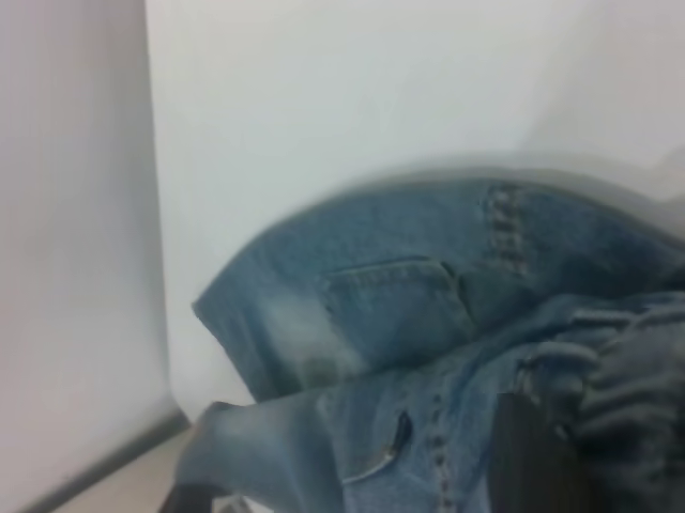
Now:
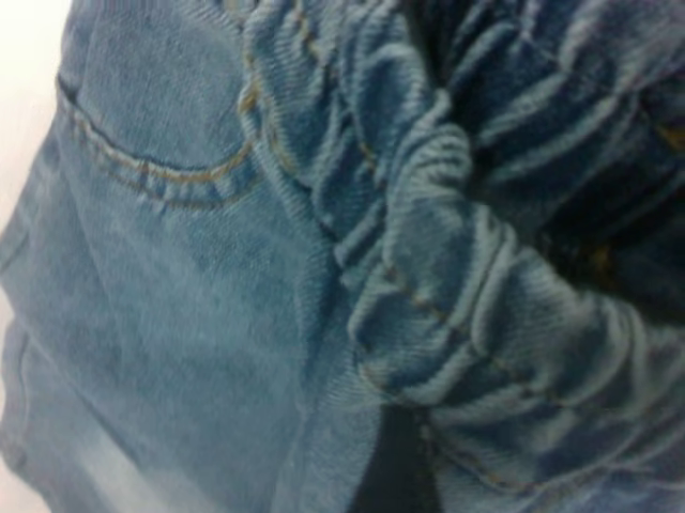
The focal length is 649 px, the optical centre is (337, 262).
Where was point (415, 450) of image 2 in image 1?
on the gripper
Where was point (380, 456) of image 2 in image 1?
on the gripper
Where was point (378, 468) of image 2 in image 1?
on the gripper
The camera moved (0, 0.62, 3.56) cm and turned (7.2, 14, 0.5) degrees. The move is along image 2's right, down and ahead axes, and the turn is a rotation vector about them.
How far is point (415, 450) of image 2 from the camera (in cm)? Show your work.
Match in image 1: it moves with the camera, so can't triangulate
Depth by eye ≈ 10.0 cm
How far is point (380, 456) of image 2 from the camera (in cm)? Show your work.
Match in image 1: it moves with the camera, so can't triangulate
Depth by eye ≈ 9.9 cm
